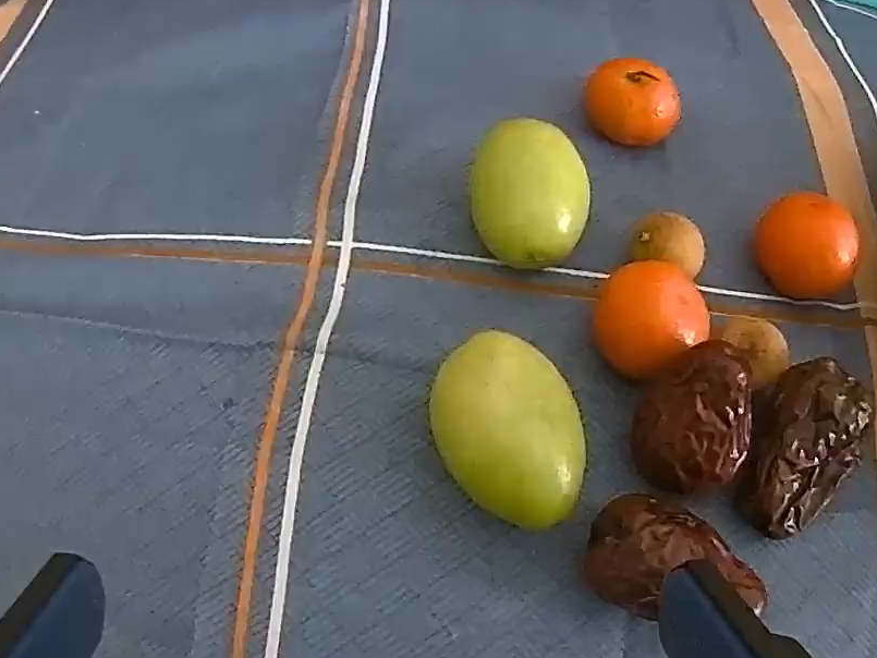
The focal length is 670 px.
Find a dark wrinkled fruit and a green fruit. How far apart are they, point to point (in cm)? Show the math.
Dark wrinkled fruit: at (814, 414), depth ≈ 16.1 cm
Green fruit: at (506, 419), depth ≈ 16.2 cm
Offset in the image plane ≈ 9.3 cm
Depth offset = 16.2 − 16.1 = 0.1 cm
Straight-line distance = √(offset in the image plane² + depth offset²) = √(9.3² + 0.1²) = 9.3 cm
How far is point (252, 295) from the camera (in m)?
0.220
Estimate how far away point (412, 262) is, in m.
0.222
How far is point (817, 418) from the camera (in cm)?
16.0
